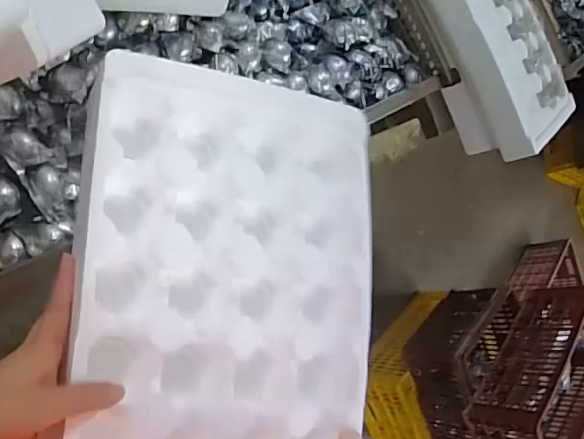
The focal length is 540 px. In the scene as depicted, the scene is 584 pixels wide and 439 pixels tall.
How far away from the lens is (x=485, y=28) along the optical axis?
84.5cm

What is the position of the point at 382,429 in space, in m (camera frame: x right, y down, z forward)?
(0.348, 0.664, 1.690)

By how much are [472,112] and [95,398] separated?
79.9 centimetres

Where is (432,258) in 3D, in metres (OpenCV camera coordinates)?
(0.576, 0.149, 2.117)

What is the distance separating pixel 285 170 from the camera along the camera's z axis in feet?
1.649

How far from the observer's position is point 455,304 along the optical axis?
1.646 meters

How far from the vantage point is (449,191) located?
2.236 m

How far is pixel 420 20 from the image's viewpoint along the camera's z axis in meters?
0.882

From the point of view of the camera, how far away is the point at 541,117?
906 millimetres

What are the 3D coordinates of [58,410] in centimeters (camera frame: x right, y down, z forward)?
(-14.8, 13.0, 32.0)

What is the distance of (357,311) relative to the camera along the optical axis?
48.2 centimetres

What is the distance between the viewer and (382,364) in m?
1.654

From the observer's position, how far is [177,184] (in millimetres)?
417
